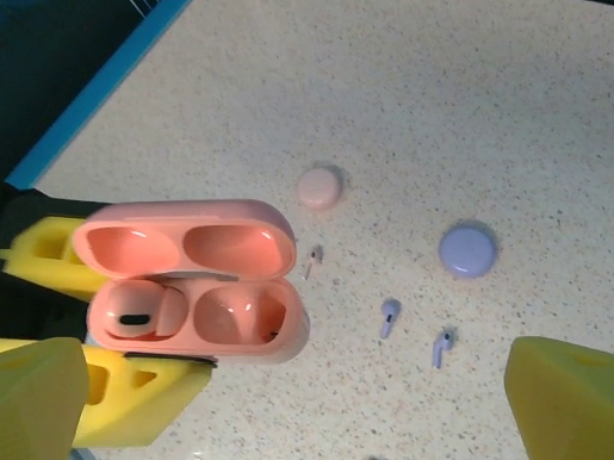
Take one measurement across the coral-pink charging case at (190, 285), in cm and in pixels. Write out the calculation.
Actual span ~ 4.1 cm
Edges: (190, 201), (190, 354)
Apparent span = 354 - 201 = 153 px
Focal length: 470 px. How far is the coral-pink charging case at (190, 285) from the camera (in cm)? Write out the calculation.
Depth = focal length * actual span / apparent span = 470 * 4.1 / 153 = 12.6 cm
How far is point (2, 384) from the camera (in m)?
0.071
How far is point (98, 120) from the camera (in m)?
0.692
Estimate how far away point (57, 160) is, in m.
0.681
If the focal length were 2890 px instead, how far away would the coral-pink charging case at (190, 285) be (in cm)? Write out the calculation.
Depth = focal length * actual span / apparent span = 2890 * 4.1 / 153 = 77.4 cm
